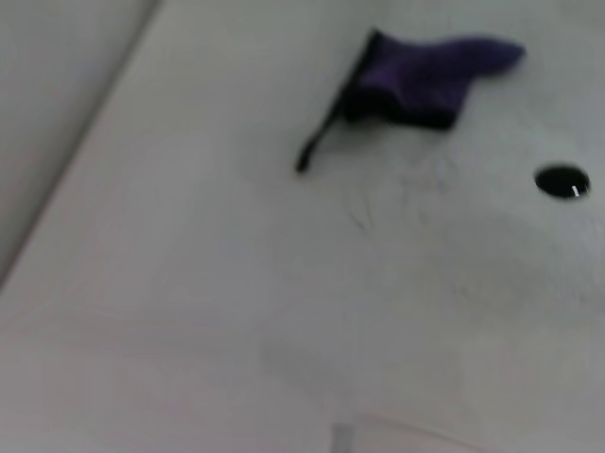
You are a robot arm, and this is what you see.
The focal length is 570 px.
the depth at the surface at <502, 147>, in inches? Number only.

16.2

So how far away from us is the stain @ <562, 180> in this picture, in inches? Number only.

15.4

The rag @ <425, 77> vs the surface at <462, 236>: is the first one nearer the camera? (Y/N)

N.

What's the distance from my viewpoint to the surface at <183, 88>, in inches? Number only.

19.0

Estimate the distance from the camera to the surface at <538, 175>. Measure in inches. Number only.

15.6

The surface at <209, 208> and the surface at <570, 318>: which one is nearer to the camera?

surface at <570, 318>

